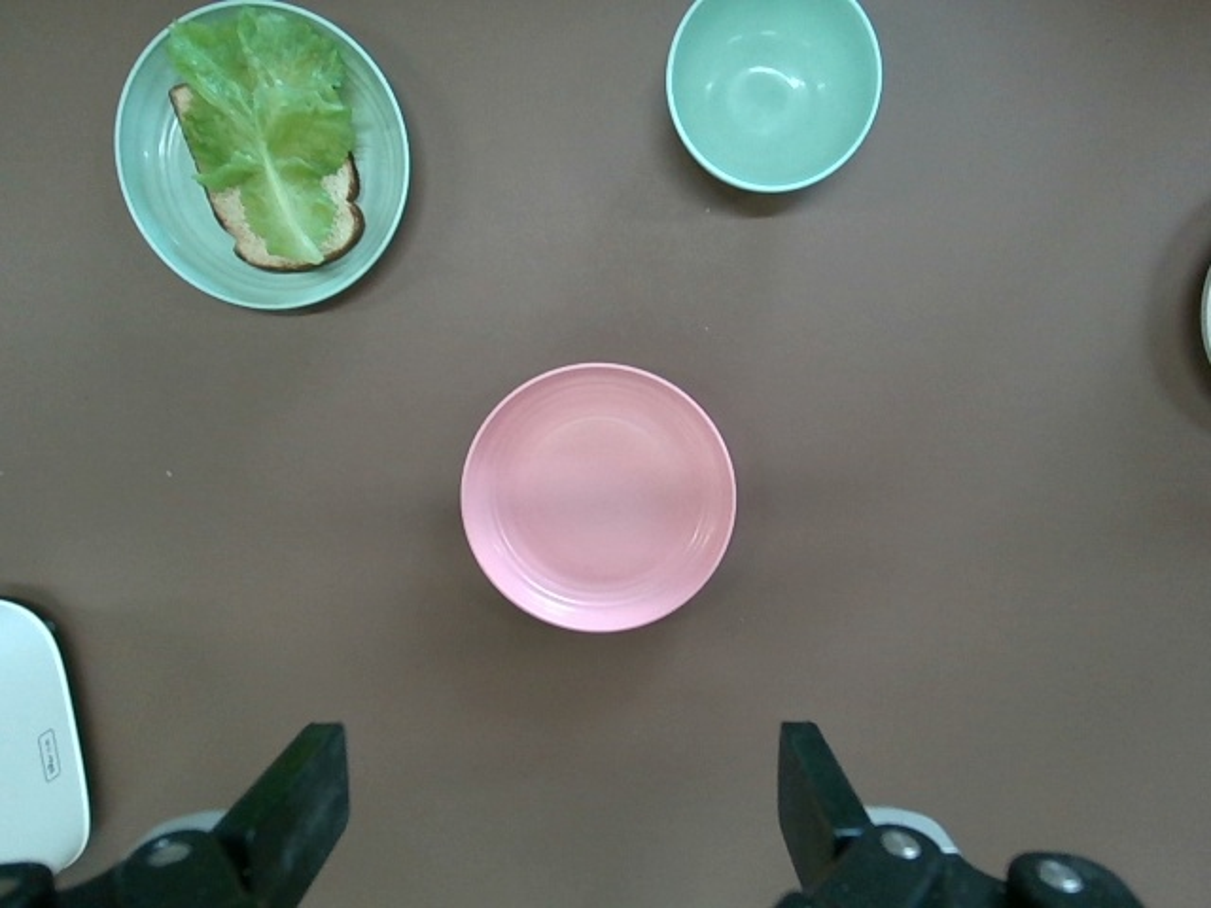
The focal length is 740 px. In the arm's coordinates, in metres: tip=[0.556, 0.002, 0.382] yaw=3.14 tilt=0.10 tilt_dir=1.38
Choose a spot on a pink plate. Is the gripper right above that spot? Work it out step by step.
Pink plate: pixel (598, 483)
Spot straight below the gripper: (607, 448)
Gap right in the picture ≈ -0.007 m
Gap up in the picture ≈ -0.027 m
Picture right, in the arm's axes = (cos(yaw), sin(yaw)) = (cos(3.14), sin(3.14)) = (-1.000, 0.002)
Picture up, in the arm's axes = (-sin(yaw), cos(yaw)) = (-0.002, -1.000)
Move = gap right × picture right + gap up × picture up = -0.007 × (-1.000, 0.002) + (-0.027) × (-0.002, -1.000) = (0.007, 0.027) m
Target = tip + move = (0.556, 0.002) + (0.007, 0.027) = (0.563, 0.029) m
Distance to move = √(0.007² + 0.027²) = 0.028 m
Lined up (within 0.02 m)? 0.028 ≥ 0.02, so no
